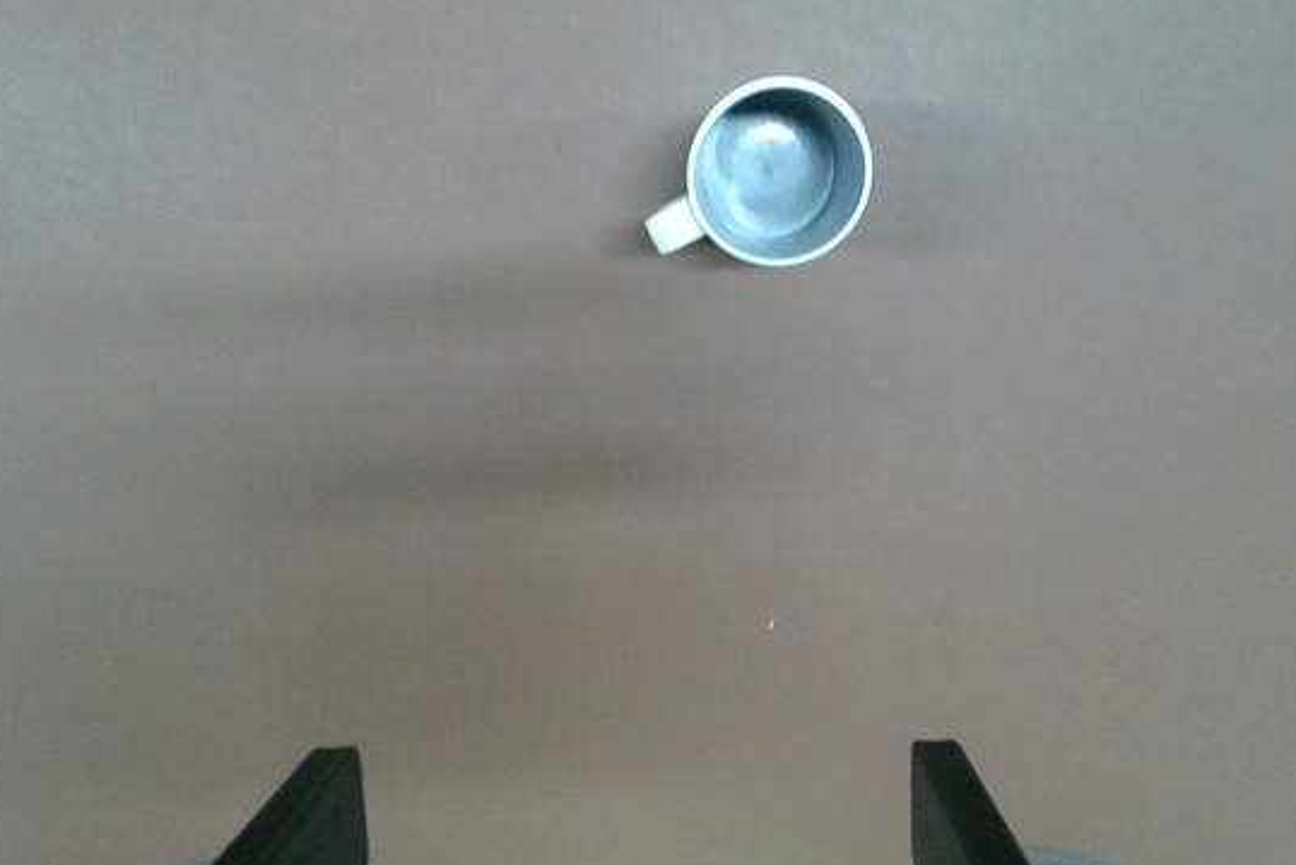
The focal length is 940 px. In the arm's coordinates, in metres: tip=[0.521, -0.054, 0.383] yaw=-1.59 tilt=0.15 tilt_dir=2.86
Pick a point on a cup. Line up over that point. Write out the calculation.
Cup: pixel (779, 167)
Spot straight below the gripper: (702, 346)
Gap right in the picture ≈ 0.043 m
Gap up in the picture ≈ 0.100 m
Picture right, in the arm's axes = (cos(yaw), sin(yaw)) = (cos(-1.59), sin(-1.59)) = (-0.019, -1.000)
Picture up, in the arm's axes = (-sin(yaw), cos(yaw)) = (1.000, -0.019)
Move = gap right * picture right + gap up * picture up = 0.043 * (-0.019, -1.000) + 0.100 * (1.000, -0.019) = (0.099, -0.045) m
New position = tip + move = (0.521, -0.054) + (0.099, -0.045) = (0.620, -0.099) m
Length of the move = sqrt(0.099^2 + (-0.045)^2) = 0.109 m
Already lined up (within 0.02 m)? 0.109 >= 0.02, so no
